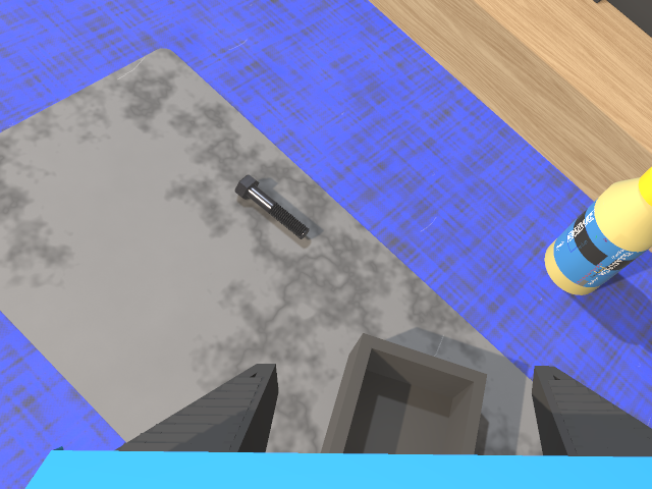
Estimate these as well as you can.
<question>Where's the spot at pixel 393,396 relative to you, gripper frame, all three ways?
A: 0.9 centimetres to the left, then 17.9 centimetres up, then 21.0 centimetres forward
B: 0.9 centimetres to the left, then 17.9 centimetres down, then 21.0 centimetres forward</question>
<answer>B</answer>
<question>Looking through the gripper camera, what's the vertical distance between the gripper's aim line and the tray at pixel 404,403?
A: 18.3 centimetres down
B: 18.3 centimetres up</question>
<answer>A</answer>
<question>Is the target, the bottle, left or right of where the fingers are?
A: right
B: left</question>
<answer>A</answer>
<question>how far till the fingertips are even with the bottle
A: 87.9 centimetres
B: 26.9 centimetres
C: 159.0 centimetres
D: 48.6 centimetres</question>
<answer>B</answer>
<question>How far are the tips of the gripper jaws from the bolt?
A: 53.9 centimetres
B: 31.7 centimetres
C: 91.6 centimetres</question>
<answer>B</answer>
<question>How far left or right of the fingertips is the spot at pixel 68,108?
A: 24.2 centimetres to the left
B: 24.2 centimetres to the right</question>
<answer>A</answer>
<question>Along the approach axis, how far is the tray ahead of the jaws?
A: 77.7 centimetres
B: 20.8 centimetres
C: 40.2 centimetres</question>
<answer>B</answer>
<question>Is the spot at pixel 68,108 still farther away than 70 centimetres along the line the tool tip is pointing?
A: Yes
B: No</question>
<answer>B</answer>
